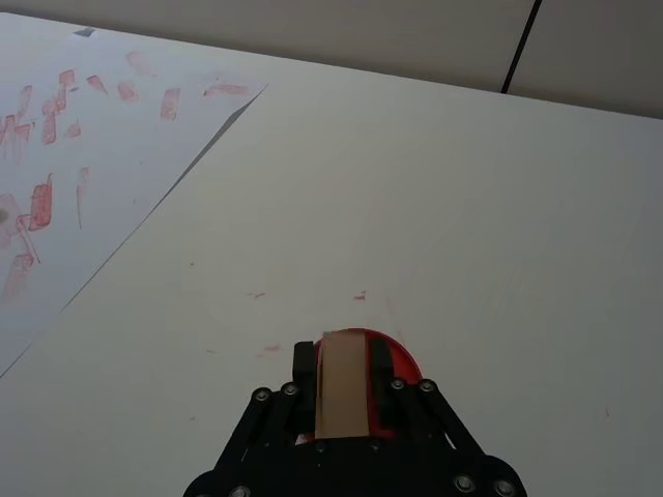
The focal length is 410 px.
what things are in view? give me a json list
["white tabletop", "white paper with red marks", "tan block", "round red object", "black gripper"]
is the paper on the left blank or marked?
it's marked, with lots of reddish smudges on it.
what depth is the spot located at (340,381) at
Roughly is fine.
146 mm
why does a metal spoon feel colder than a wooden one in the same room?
metal conducts heat away from your hand faster than wood does.
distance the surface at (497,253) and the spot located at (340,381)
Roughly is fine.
148 mm
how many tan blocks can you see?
there's just one tan block.
